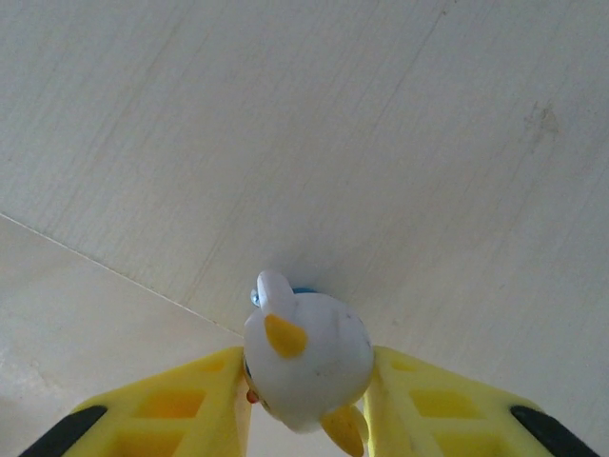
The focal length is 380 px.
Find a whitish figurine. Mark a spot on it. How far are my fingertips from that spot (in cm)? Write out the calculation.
Where the fingertips would meet: at (308, 362), depth ~ 9.4 cm
Whitish figurine: at (310, 356), depth ~ 7.5 cm
Ahead = object depth - fingertip depth = 7.5 - 9.4 = -1.9 cm
Right of the fingertips ~ 0.0 cm
Down from the fingertips ~ -0.8 cm
Total distance = sqrt(ahead**2 + right**2 + down**2) = sqrt((-1.9)**2 + 0.0**2 + (-0.8)**2) = 2.1 cm
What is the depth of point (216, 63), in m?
0.103
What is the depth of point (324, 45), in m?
0.108
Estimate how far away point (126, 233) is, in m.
0.101
